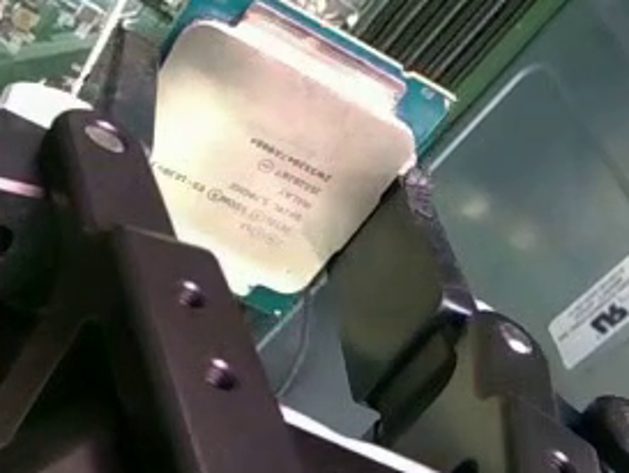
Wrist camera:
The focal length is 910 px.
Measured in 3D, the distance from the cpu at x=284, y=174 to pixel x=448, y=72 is 17cm.
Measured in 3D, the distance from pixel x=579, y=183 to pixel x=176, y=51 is 15cm.
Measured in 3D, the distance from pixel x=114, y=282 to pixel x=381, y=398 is 6cm.
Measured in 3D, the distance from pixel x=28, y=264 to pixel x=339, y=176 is 6cm.
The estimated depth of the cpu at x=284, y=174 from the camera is 15cm.
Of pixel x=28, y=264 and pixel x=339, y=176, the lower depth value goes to pixel x=28, y=264.
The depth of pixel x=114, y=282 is 8cm.
